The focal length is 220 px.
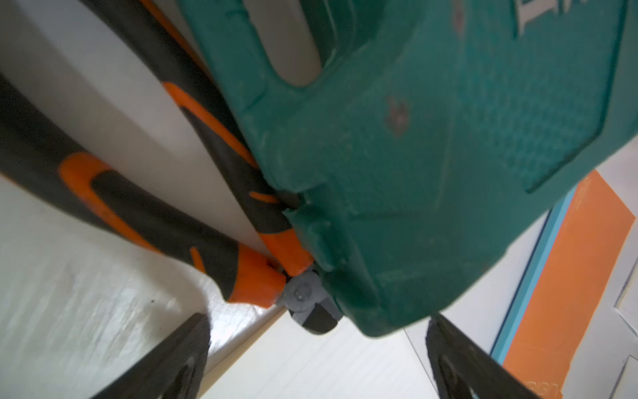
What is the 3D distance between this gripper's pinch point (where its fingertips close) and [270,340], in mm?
32

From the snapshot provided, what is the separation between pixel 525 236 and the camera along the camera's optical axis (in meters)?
0.180

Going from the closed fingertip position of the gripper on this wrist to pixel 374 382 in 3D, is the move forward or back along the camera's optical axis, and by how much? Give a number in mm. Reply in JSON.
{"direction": "forward", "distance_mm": 47}

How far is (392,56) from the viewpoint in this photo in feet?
0.160

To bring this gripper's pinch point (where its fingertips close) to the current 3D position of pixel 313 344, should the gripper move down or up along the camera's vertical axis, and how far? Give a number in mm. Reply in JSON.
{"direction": "down", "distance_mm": 23}

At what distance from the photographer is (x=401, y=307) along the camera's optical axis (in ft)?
0.205

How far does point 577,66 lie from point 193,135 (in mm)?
135

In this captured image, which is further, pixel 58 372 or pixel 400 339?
pixel 400 339

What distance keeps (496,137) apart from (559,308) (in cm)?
26.4

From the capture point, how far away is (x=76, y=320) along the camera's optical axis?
0.264 feet

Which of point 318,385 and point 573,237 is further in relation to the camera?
point 573,237

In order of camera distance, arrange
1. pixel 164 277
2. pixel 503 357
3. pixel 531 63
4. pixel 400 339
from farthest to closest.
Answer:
pixel 503 357
pixel 400 339
pixel 164 277
pixel 531 63

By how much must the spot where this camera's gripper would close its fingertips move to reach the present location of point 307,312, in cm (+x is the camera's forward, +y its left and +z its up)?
(0.6, 0.5, 0.2)

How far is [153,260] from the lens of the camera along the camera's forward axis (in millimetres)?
86

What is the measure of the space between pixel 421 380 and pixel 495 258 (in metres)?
0.135

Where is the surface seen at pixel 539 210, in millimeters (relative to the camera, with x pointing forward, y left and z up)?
(79, -79, -4)

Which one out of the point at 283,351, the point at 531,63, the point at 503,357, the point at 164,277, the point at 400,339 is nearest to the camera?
the point at 531,63

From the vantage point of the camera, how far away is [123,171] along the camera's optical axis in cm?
7.9

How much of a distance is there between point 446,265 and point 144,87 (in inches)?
4.41

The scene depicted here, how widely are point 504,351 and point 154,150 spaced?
0.278 meters

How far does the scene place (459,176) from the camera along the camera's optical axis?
6.2 centimetres

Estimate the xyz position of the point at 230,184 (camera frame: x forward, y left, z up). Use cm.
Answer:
(7.8, 3.1, 0.5)

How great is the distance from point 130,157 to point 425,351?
0.648 feet

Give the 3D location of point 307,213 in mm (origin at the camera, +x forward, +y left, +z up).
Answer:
(64, 3, -4)

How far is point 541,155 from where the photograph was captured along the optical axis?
7.5 centimetres

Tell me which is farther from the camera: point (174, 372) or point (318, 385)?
point (318, 385)

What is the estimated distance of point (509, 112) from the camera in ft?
0.216
